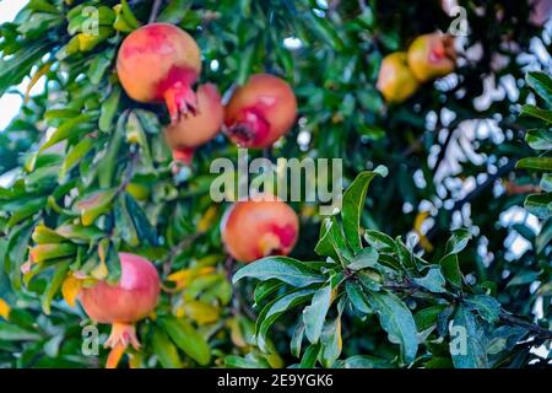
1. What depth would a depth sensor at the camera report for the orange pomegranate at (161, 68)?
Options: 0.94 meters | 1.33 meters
1.33 meters
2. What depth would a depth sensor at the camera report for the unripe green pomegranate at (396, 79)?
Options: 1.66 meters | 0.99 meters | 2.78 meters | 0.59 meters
1.66 meters
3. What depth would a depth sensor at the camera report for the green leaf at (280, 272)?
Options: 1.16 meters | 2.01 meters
1.16 meters
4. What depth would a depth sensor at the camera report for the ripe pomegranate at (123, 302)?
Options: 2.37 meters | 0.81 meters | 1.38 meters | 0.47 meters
1.38 meters
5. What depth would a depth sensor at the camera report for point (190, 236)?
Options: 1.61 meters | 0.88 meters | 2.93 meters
1.61 meters
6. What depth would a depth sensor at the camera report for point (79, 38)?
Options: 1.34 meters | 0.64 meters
1.34 meters
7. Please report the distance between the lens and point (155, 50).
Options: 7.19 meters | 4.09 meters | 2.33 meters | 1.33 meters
1.33 meters
